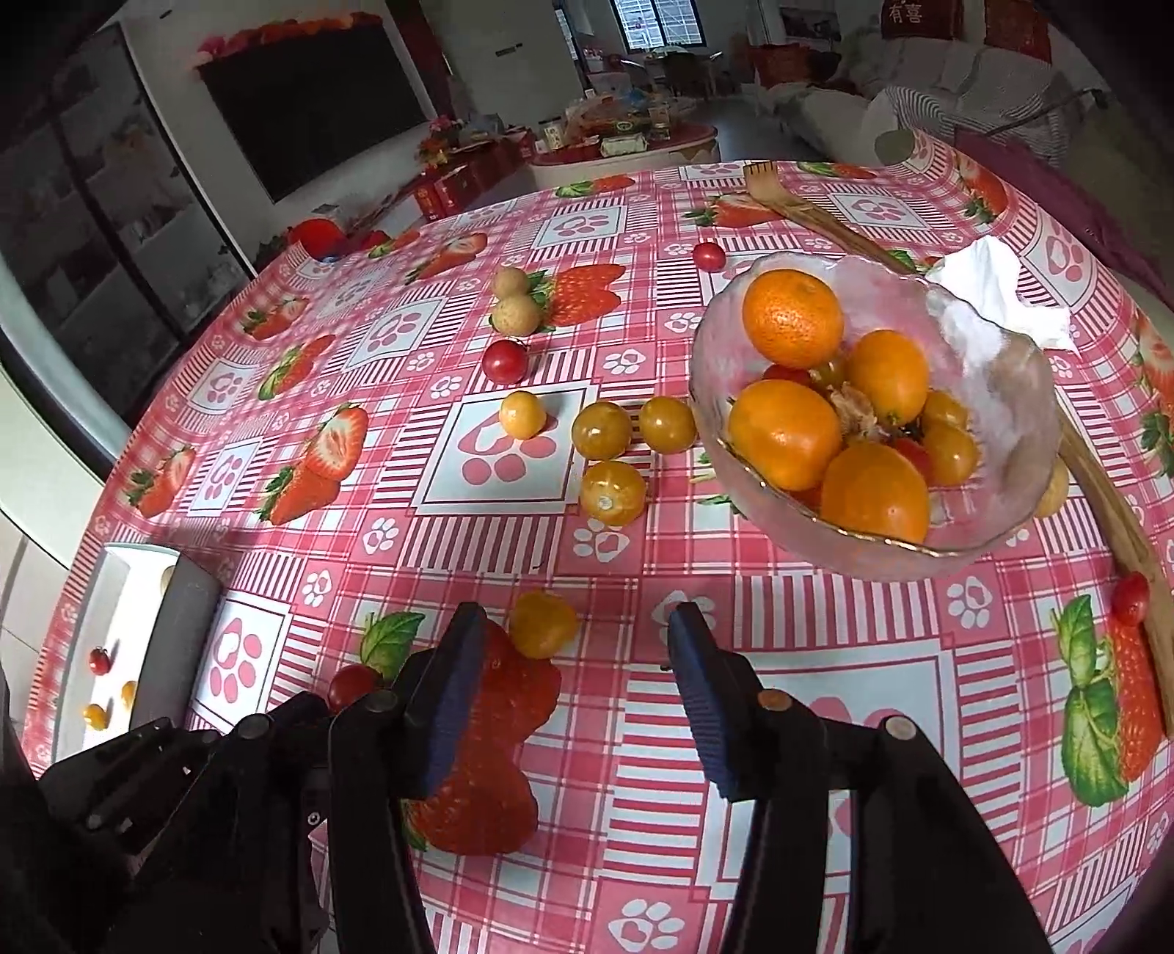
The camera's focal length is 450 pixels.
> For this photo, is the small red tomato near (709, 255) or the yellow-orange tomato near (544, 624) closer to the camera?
the yellow-orange tomato
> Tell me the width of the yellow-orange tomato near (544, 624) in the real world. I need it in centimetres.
~2.0 cm
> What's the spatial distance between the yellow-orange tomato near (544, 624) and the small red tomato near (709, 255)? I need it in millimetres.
~221 mm
